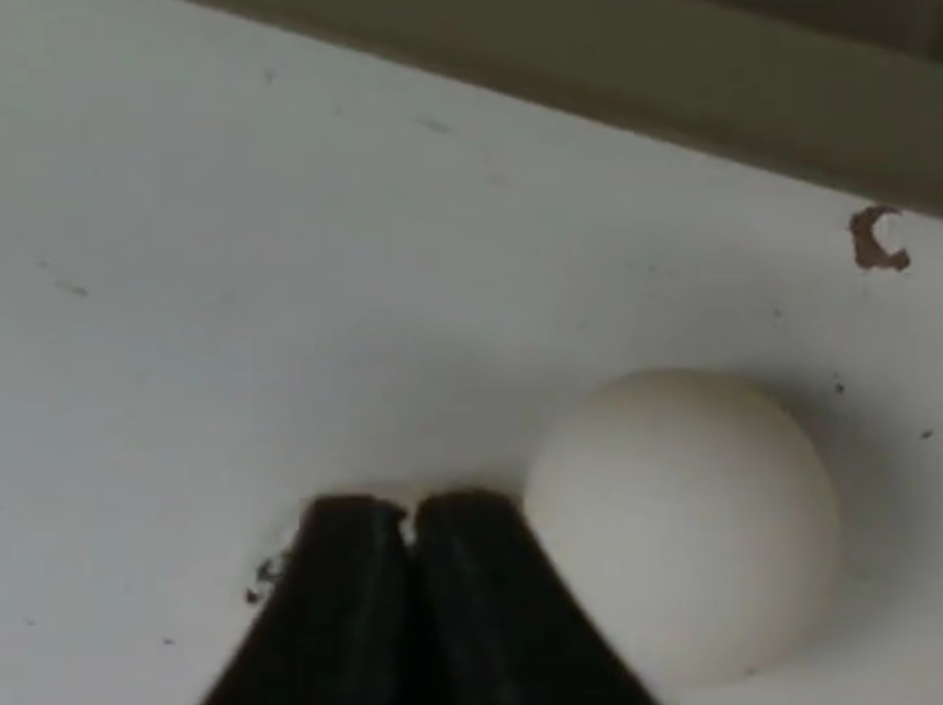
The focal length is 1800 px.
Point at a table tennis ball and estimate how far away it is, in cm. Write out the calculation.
Location: (682, 496)
Edges: (603, 386), (781, 653)
Apparent size = sqrt((781 - 603)^2 + (653 - 386)^2) = 321 px
Physical size ≈ 4.0 cm
Distance from the camera = focal length * physical size / apparent size = 1800 * 4.0 / 321 = 22.4 cm
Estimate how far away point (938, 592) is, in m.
0.253
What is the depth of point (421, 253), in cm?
26.6
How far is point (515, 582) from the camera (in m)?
0.101
